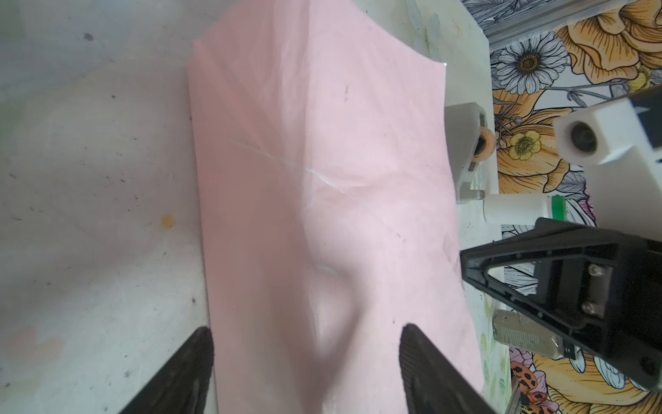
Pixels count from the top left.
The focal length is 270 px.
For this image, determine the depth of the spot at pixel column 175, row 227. 5.0 inches
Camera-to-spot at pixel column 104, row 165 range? 4.1 inches
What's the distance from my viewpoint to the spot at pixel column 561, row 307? 7.4 inches
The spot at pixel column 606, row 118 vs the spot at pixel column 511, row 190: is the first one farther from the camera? no
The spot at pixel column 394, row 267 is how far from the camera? 5.0 inches
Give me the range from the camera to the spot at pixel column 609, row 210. 7.5 inches
